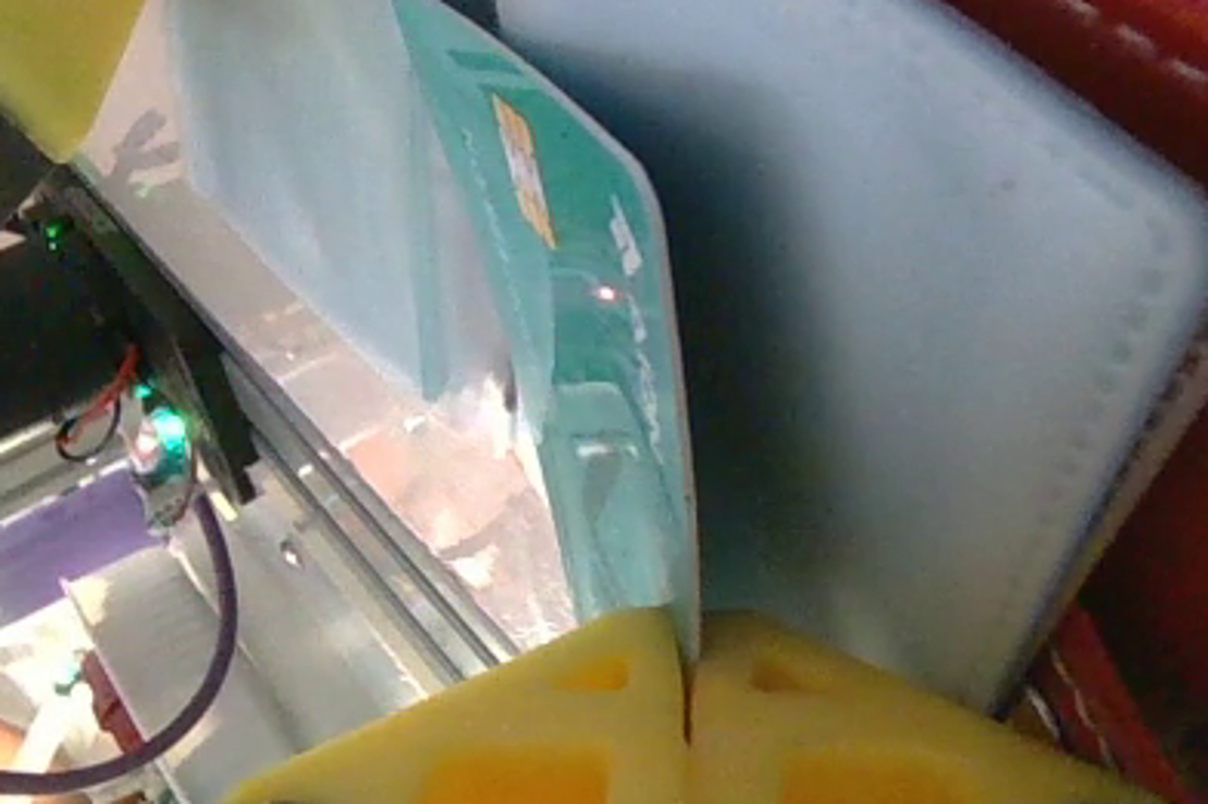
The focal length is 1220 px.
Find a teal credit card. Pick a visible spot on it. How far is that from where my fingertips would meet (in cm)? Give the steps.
Where the fingertips would meet: at (695, 670), depth: about 9.4 cm
Teal credit card: at (556, 198), depth: about 8.8 cm
Ahead = object depth - fingertip depth = 8.8 - 9.4 = -0.6 cm
Right of the fingertips: about -1.0 cm
Down from the fingertips: about -3.6 cm
Distance = sqrt(ahead^2 + right^2 + down^2) = sqrt((-0.6)^2 + (-1.0)^2 + (-3.6)^2) = 3.8 cm
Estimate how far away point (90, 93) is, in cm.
12.4
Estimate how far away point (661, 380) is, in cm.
8.2
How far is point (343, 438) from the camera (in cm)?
25.5
